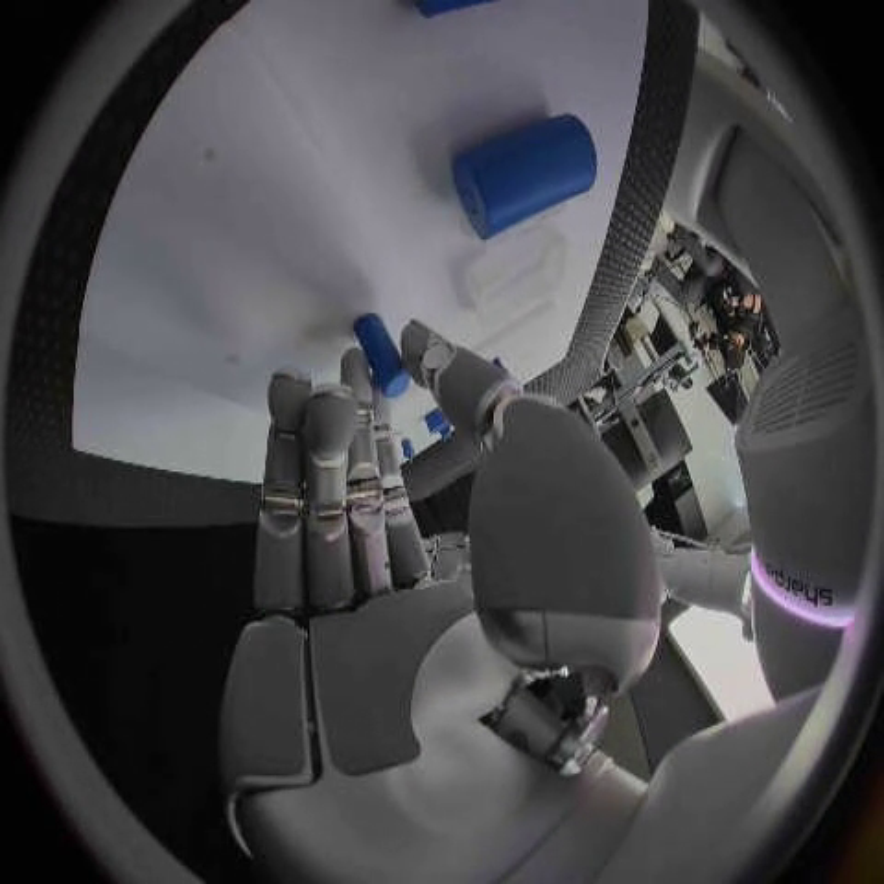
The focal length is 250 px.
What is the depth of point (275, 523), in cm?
7.3
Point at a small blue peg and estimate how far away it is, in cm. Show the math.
Location: (376, 350)
Edges: (365, 316), (397, 395)
Size in pixels = √((397 − 365)² + (395 − 316)²) = 85 px
Real size ≈ 4.1 cm
Depth = focal length × real size / size in pixels = 250 × 4.1 / 85 = 12.1 cm
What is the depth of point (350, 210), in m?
0.084
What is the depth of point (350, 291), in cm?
11.7
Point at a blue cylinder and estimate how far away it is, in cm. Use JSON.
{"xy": [525, 174], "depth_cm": 7.2}
